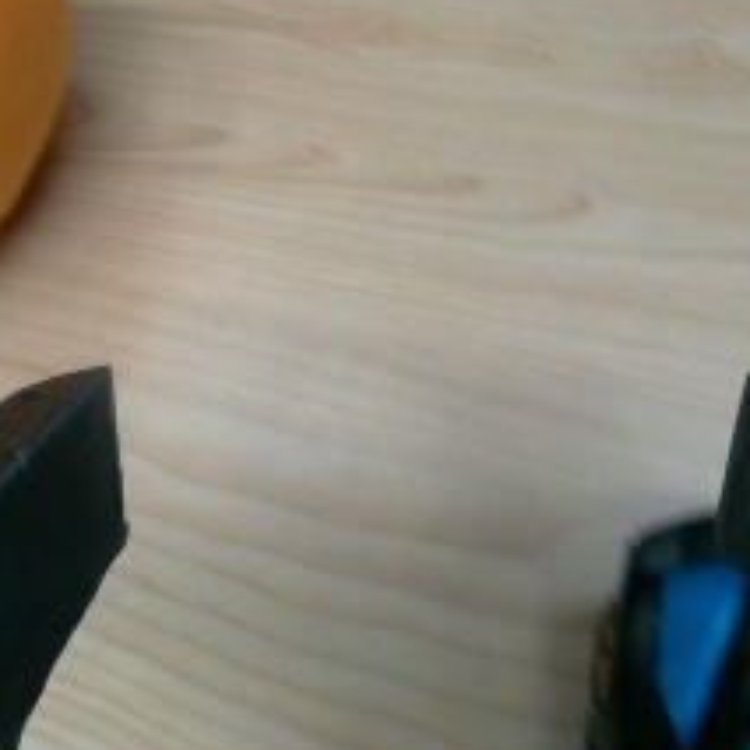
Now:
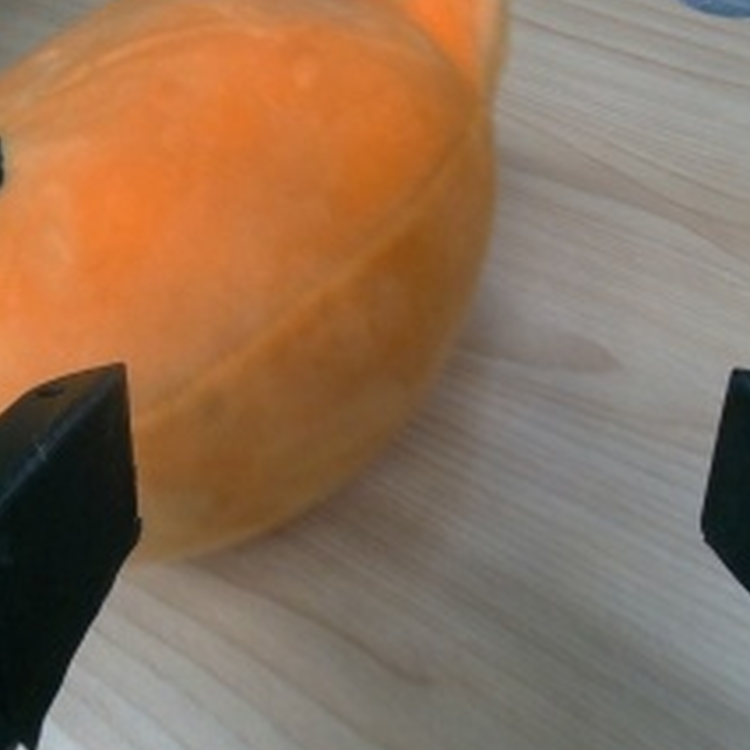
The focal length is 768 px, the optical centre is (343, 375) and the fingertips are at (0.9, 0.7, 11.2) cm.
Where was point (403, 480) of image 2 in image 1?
[54, 246]
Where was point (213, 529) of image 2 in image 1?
out of view
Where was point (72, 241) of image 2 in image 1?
out of view
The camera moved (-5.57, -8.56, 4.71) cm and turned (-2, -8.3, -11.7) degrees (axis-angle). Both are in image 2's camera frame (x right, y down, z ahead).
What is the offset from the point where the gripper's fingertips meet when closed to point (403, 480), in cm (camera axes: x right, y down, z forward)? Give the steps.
Match in image 1: (54, 246)
Lens distortion: small
Without the rotation = (54, 246) rotated by (2, 8.3, 11.7) degrees = (206, 181)
Disparity in y = 181 - 480 = -299 px
Pixels from centre = 181 - 375 = -194 px
Depth = (focal length * move down - pixels from centre * move ahead) / disparity = (768 * (-8.56) - (-194) * 4.71) / (-299) = (-6574.08 - (-913.74)) / (-299) = -5660.34 / (-299) = 18.9 cm
Right of the camera = (x - centre x) * depth / focal length = (403 - 343) * 18.9 / 768 = 1.5 cm
Down from the camera = (y - centre y) * depth / focal length = (480 - 375) * 18.9 / 768 = 2.6 cm
From the fingertips = (right, down, depth) - fingertips = (1.5, 2.6, 18.9) - (0.9, 0.7, 11.2) = (0.6, 1.9, 7.7) cm
Between the fingers? no
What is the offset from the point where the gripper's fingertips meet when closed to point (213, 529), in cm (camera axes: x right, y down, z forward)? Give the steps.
Match in image 1: out of view, so can't triangulate
Estimated depth ~ 14.9 cm
Right of the camera = (x - centre x) * depth / focal length = (213 - 343) * 14.9 / 768 = -2.5 cm
Down from the camera = (y - centre y) * depth / focal length = (529 - 375) * 14.9 / 768 = 3.0 cm
From the fingertips = (right, down, depth) - fingertips = (-2.5, 3.0, 14.9) - (0.9, 0.7, 11.2) = (-3.4, 2.3, 3.7) cm
Between the fingers? no
